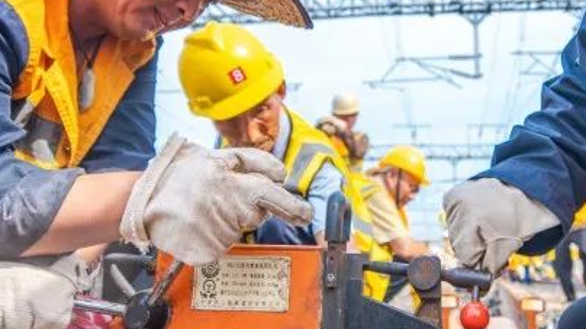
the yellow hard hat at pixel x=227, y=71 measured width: 0.2 metres.
